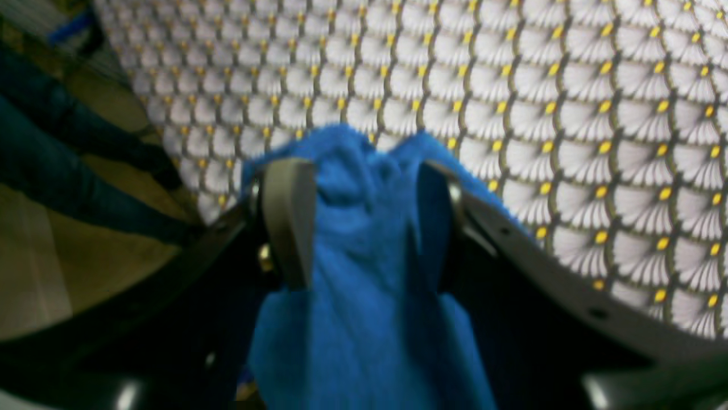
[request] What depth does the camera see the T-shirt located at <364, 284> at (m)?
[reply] 0.165 meters
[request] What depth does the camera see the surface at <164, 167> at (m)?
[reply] 1.199 meters
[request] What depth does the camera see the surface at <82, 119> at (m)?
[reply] 0.869 meters
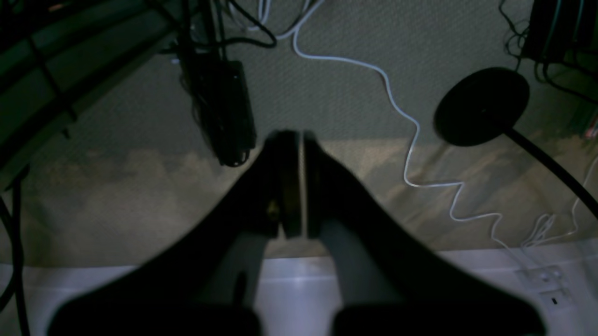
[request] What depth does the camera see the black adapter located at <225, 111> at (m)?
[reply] 0.596 meters
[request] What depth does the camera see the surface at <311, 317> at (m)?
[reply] 1.034 meters
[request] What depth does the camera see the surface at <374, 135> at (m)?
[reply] 0.747 meters
